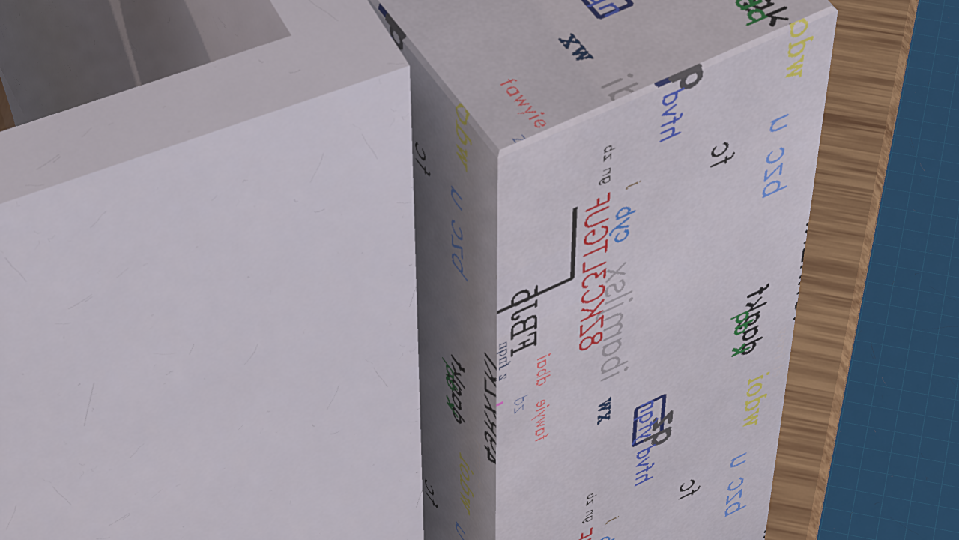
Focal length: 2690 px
Q: Can you tell if the spot at 709,144 is more than 300 millimeters away from the camera? Return a boolean.
A: True
Q: 250 millimeters — is the spot at 52,534 closer than that to the camera? Return a boolean.
A: False
Q: What is the distance between the camera and the spot at 640,144? Reply in plain English.
A: Depth: 446 millimeters.
